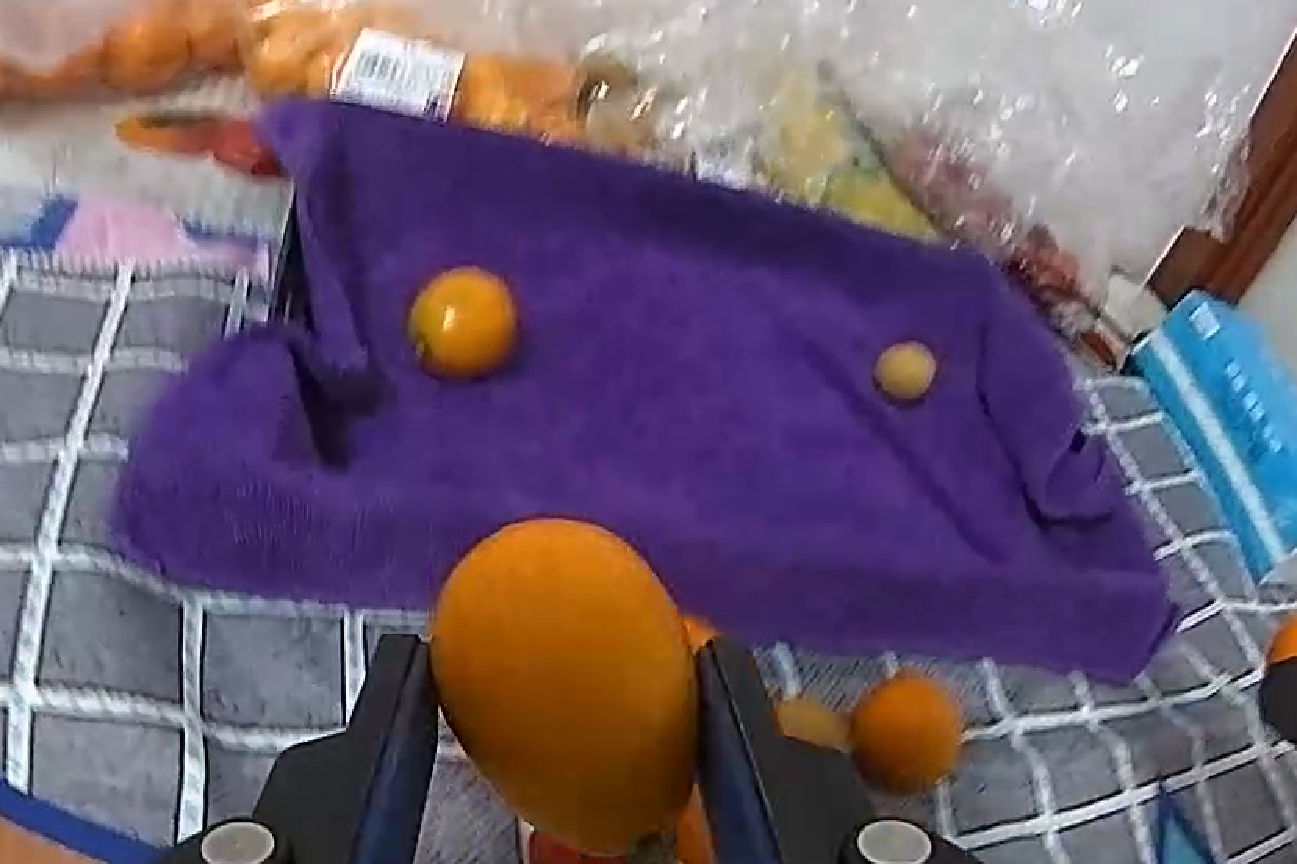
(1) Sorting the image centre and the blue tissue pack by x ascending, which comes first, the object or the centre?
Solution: The centre.
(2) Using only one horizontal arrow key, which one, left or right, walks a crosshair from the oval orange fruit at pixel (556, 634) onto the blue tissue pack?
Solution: Right.
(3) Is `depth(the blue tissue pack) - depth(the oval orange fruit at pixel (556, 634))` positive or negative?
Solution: Positive.
